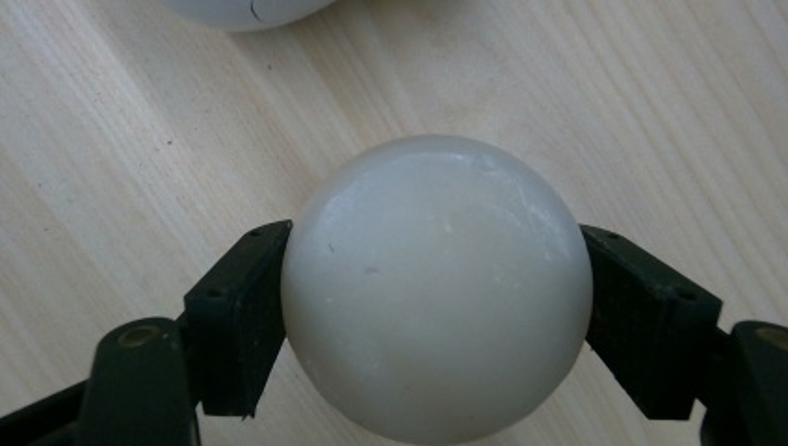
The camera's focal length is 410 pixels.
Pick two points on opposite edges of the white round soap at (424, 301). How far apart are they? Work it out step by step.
Real span ≈ 6.1 cm
Edges: (327, 399), (543, 182)
Apparent span = √((543 - 327)² + (399 - 182)²) = 306 px
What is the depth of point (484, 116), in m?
0.147
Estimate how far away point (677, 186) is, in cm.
15.5
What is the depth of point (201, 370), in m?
0.067
